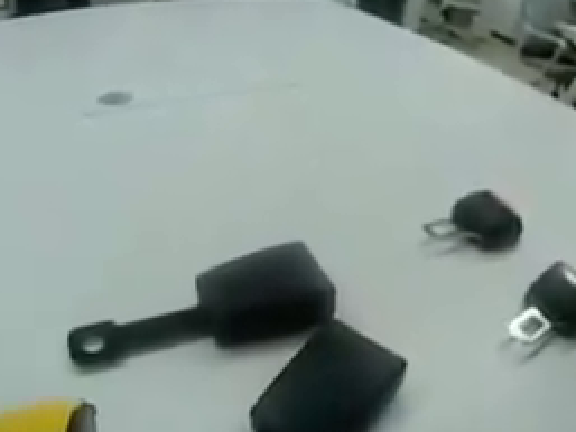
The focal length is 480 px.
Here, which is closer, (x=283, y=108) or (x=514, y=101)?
(x=283, y=108)

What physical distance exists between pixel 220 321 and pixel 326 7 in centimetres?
106.9

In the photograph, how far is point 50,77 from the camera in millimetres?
574

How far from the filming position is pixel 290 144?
0.475 m

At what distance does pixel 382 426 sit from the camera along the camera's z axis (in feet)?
0.744

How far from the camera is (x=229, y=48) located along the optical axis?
0.735 meters

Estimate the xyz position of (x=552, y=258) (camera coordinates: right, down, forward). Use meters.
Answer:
(0.221, 0.039, 0.355)

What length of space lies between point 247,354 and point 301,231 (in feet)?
0.403

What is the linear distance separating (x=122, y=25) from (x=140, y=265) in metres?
0.672

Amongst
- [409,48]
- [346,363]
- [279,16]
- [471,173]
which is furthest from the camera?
[279,16]

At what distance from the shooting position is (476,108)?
2.083ft

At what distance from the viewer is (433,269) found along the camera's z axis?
13.20 inches

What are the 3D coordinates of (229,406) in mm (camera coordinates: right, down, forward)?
(-32, 98, 231)

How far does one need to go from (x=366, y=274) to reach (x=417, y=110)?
0.342m

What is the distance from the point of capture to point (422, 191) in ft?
1.401

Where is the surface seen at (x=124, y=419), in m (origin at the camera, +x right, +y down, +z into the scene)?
(-0.085, 0.103, 0.215)

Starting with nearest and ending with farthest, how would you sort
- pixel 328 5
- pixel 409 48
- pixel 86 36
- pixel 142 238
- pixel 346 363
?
pixel 346 363, pixel 142 238, pixel 86 36, pixel 409 48, pixel 328 5

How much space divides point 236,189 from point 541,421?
29.1 centimetres

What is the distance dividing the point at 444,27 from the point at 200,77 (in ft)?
13.204

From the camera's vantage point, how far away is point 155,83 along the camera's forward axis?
0.579m

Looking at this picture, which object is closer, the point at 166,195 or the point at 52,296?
the point at 52,296

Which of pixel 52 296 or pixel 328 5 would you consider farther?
pixel 328 5

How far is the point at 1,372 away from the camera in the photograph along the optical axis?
0.730ft
